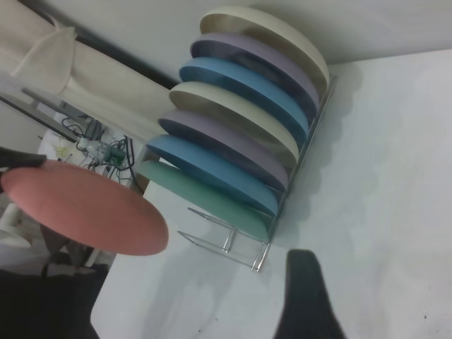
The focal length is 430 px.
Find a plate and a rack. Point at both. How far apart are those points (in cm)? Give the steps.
Plate: at (237, 49), depth ≈ 49.5 cm
Rack: at (255, 258), depth ≈ 61.2 cm
Gap in the image plane ≈ 26.6 cm
Depth gap = 61.2 − 49.5 = 11.7 cm
Distance = √(gap in the image plane² + depth gap²) = √(26.6² + 11.7²) = 29.1 cm
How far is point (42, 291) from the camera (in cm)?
117.3
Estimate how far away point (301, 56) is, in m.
0.521
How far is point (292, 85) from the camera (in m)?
0.514
